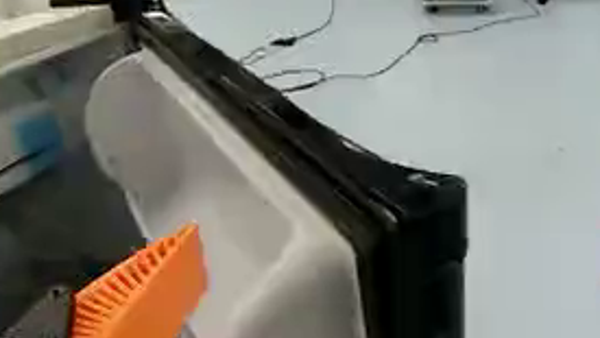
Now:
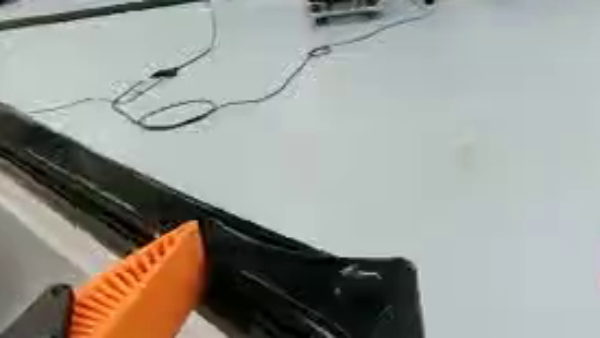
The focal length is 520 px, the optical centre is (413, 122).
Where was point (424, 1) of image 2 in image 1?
[537, 0]
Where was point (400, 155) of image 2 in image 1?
[492, 146]
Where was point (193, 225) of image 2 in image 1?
moved
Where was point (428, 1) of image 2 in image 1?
[542, 1]
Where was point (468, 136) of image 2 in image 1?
[562, 137]
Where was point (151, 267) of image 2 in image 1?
moved
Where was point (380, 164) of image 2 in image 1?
[471, 152]
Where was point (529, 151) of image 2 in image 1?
out of view
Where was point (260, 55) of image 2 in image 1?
[371, 36]
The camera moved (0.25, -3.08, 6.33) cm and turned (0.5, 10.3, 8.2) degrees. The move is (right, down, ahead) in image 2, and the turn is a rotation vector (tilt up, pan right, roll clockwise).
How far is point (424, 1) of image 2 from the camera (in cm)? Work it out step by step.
Same point in image 1: (537, 0)
Lens distortion: small
Without the rotation = (537, 0) rotated by (-0.5, -10.3, -8.2) degrees = (424, -2)
Disparity in y = -2 - 1 = -3 px, too small to triangulate
Depth by eye ≈ 372.4 cm
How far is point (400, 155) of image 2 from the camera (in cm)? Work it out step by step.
Same point in image 1: (492, 146)
Lens distortion: small
Without the rotation = (492, 146) rotated by (-0.5, -10.3, -8.2) degrees = (401, 146)
Disparity in y = 146 - 155 = -9 px, too small to triangulate
Depth by eye ≈ 181.9 cm
